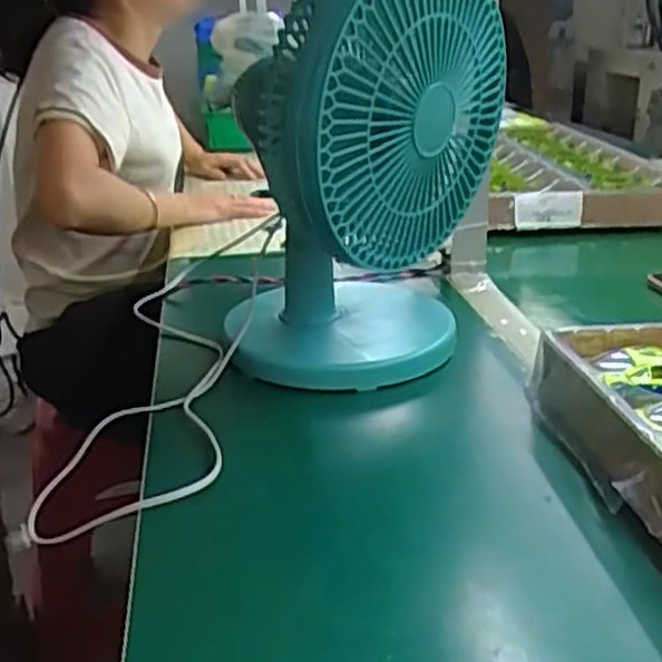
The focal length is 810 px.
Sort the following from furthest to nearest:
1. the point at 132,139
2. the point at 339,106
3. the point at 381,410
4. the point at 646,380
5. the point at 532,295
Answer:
the point at 132,139 → the point at 532,295 → the point at 381,410 → the point at 646,380 → the point at 339,106

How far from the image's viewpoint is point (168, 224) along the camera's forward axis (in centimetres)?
113.4

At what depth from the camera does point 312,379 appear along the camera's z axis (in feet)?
2.091

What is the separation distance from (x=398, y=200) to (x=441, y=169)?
57 mm

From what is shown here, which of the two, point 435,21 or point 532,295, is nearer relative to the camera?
point 435,21

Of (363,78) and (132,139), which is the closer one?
(363,78)

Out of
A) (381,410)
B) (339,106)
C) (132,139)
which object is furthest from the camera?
(132,139)

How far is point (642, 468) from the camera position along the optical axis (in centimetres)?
44.4

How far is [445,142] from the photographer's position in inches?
23.84

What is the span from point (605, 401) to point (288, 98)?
28.4 centimetres

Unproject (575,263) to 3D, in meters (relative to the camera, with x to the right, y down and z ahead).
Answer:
(0.323, -0.089, 1.056)

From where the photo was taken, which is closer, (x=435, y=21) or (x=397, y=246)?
(x=435, y=21)

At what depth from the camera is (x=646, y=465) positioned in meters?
0.445

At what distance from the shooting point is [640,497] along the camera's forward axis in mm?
432

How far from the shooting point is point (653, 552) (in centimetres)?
41.8

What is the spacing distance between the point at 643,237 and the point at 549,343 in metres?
0.536

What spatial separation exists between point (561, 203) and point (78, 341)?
0.676 meters

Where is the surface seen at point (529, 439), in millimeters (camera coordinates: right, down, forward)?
(144, 78, 580)

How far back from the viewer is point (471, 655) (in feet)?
1.221

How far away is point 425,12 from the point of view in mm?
534

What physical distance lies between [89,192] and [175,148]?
0.434 meters

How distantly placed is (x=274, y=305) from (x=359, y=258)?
0.579 feet

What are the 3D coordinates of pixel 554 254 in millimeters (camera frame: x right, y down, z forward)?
(294, -100, 1052)
